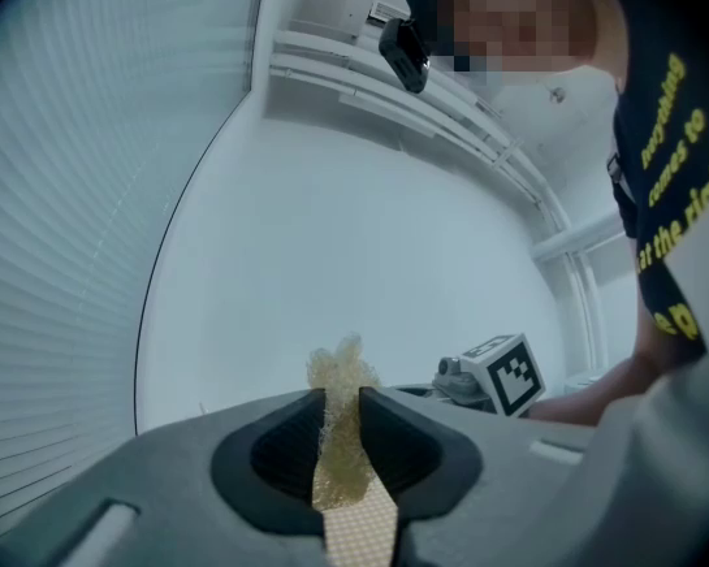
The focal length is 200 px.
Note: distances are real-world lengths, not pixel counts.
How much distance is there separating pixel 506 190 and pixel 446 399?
10.491 feet

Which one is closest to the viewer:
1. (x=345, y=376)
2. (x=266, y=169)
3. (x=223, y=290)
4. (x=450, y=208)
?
(x=345, y=376)

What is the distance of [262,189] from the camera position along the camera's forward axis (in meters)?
0.870

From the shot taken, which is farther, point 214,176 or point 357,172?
point 357,172

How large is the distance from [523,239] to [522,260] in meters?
0.417

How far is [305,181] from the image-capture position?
0.985 metres

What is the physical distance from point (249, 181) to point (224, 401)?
3.234 feet

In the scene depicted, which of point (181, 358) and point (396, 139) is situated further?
point (396, 139)

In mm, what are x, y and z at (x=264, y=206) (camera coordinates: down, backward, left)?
(-370, -844, 418)

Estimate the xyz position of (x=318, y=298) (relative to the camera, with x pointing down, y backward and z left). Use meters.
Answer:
(0.061, -0.786, 0.148)

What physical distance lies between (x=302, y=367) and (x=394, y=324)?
0.448 metres

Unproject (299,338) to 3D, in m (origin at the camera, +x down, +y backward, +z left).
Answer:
(0.208, -0.702, 0.206)

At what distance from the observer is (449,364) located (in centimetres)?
19.7

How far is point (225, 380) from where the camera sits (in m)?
0.548

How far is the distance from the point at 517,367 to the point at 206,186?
89.3 centimetres

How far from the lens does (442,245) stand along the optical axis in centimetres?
120.8

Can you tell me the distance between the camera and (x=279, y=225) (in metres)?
0.836

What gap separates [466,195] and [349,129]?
3.849ft

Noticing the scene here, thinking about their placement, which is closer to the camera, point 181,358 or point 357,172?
point 181,358

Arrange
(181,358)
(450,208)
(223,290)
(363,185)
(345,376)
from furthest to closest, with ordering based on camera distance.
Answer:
(450,208) → (363,185) → (223,290) → (181,358) → (345,376)

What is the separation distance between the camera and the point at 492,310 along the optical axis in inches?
47.15

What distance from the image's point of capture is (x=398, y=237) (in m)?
1.080

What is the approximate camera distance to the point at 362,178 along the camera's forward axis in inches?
45.44
